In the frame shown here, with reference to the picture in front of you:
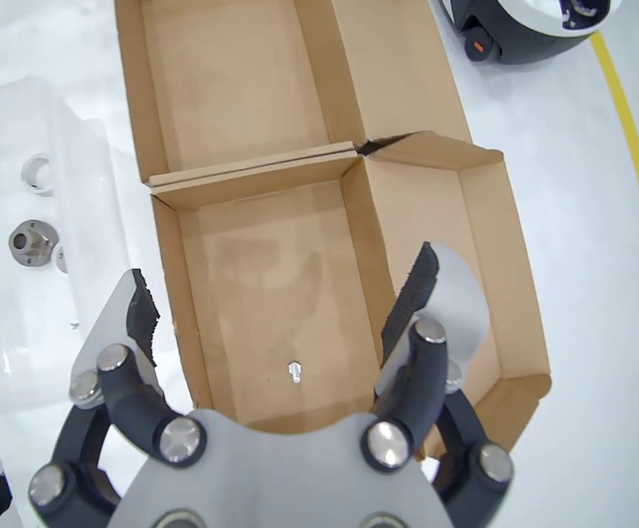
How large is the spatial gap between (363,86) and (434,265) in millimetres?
273

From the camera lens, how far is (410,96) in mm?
374

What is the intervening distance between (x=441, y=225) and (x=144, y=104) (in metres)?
0.374

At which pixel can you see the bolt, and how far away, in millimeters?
[295, 372], 325 millimeters

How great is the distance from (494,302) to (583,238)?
1207 mm

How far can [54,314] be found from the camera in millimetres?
283

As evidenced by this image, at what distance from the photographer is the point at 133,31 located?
0.276 m

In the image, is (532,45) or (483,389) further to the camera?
(532,45)

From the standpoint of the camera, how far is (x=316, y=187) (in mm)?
338

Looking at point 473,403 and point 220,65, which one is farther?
point 473,403

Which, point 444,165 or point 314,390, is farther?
point 444,165

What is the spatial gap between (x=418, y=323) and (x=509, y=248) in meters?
0.405

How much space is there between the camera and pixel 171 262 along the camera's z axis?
0.266 meters

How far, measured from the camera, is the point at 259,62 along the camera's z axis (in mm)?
333

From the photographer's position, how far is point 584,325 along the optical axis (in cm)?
121.3

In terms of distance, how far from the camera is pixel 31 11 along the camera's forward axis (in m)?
0.289

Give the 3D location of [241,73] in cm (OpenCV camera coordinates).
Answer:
(-10.0, -24.2, 32.8)

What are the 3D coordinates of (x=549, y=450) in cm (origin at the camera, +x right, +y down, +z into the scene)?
(95.0, 76.8, 118.2)
